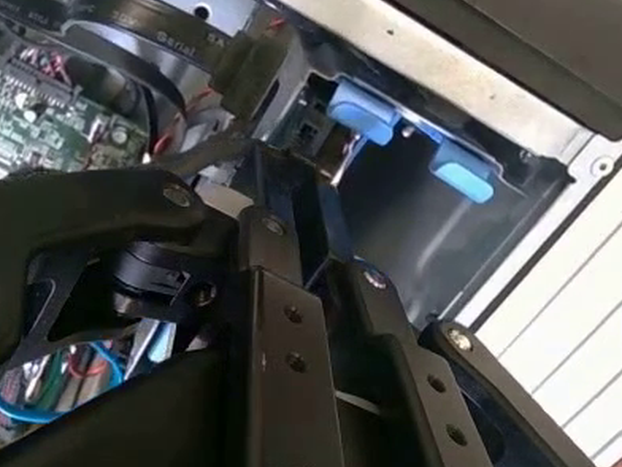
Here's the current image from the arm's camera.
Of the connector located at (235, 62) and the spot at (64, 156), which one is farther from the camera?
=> That would be the spot at (64, 156).
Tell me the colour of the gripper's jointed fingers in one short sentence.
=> The gripper's fingers are black.
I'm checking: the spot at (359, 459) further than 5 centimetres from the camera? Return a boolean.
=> True
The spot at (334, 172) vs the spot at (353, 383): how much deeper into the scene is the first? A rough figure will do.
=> 7 centimetres behind.
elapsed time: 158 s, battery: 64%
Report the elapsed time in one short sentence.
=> The elapsed time is 158 s.
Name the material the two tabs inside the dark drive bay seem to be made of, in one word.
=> Plastic
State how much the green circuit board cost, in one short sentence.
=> I can't tell the circuit board's price from the photo.
